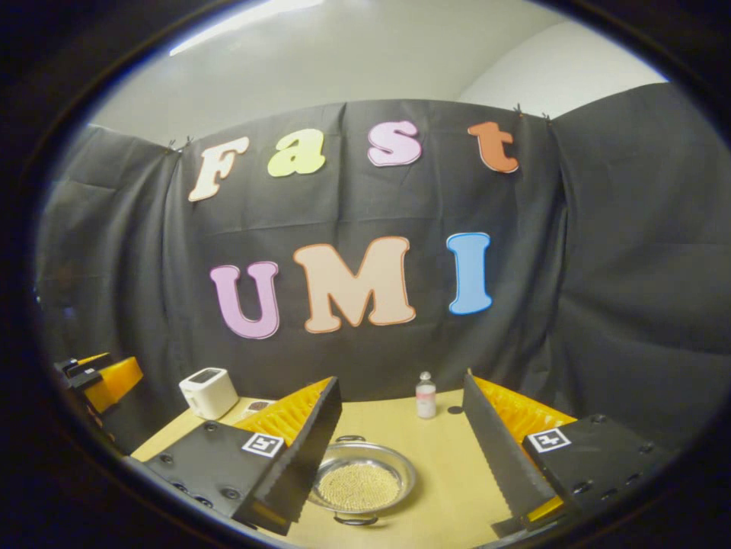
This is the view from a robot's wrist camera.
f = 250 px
1. Estimate the camera's range to the little bottle at (426, 395).
24.5 inches
2. From this vantage point, how far off is the white appliance at (209, 392)?
23.8 inches
3. Out of point (522, 183) and point (567, 329), which one is the farther away?
point (522, 183)
4. what depth is point (212, 179) at
28.5 inches
5. Is point (355, 316) less than 50 inches out from the lens? Return a boolean.
true
6. What is the distance between the camera and point (384, 228)?
30.7 inches
